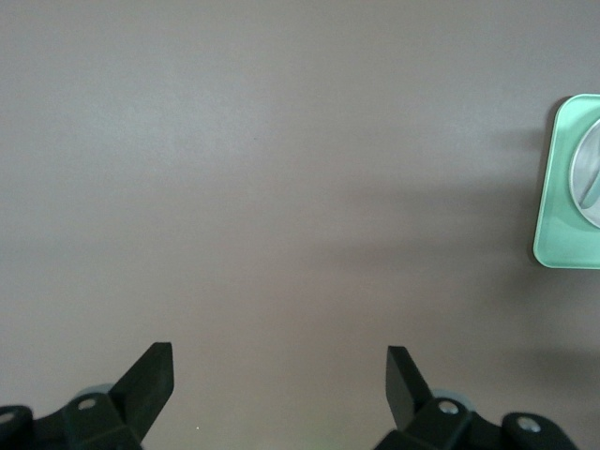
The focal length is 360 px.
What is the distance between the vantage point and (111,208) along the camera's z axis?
0.56m

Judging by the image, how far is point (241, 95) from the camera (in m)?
0.53

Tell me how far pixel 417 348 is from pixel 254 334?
0.28 m

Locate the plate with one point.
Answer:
[587, 169]

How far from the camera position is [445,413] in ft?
0.33

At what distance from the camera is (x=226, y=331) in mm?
600

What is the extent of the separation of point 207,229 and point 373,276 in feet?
0.90

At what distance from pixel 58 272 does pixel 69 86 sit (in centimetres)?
28.6

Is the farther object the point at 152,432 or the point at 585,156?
the point at 152,432

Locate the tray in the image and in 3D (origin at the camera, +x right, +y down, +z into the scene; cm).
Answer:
(563, 202), at (40.7, -4.2, 56.1)

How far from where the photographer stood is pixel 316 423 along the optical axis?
25.03 inches

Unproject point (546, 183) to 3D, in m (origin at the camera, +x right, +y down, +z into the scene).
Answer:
(0.375, -0.071, 0.556)

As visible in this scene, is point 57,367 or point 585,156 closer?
point 585,156

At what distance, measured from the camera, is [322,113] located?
535 millimetres

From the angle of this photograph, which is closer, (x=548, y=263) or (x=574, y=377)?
(x=548, y=263)

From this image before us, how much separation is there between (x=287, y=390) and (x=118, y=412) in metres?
0.56

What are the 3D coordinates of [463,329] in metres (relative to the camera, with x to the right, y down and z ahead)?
(0.269, 0.168, 0.606)

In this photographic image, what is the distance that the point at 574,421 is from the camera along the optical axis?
0.64m

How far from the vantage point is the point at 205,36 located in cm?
51.1
